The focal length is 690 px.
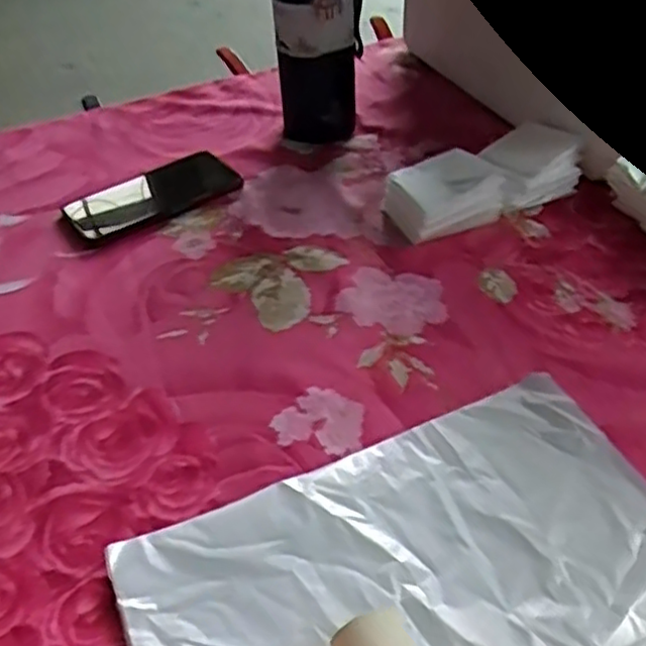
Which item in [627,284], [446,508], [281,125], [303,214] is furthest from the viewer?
[281,125]

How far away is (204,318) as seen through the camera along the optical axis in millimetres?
542

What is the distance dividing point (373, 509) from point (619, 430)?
0.175m

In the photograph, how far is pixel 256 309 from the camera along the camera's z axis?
545 mm

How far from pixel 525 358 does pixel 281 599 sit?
24.3cm

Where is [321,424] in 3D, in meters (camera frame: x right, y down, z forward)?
(-0.001, 0.069, 0.469)

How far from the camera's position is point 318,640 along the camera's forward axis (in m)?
0.366

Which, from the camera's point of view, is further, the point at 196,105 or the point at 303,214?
the point at 196,105

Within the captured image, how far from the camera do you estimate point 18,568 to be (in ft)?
1.317

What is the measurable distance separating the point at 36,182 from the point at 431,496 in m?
0.497

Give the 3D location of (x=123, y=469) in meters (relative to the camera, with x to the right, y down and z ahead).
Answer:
(-0.129, 0.095, 0.449)

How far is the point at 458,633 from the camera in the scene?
36.1 centimetres

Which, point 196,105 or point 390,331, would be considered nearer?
point 390,331

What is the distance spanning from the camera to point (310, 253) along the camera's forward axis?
23.05 inches

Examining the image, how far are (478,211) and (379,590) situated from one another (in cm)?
34.4

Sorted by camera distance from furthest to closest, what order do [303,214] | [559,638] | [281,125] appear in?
1. [281,125]
2. [303,214]
3. [559,638]

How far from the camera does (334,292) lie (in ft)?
1.830

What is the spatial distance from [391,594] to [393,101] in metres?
0.558

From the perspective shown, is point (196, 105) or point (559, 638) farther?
point (196, 105)

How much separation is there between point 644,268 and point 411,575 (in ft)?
1.105

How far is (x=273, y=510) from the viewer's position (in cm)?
41.4

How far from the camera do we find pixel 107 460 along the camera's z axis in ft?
1.491

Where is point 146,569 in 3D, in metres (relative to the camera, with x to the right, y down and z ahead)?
(-0.099, 0.139, 0.389)
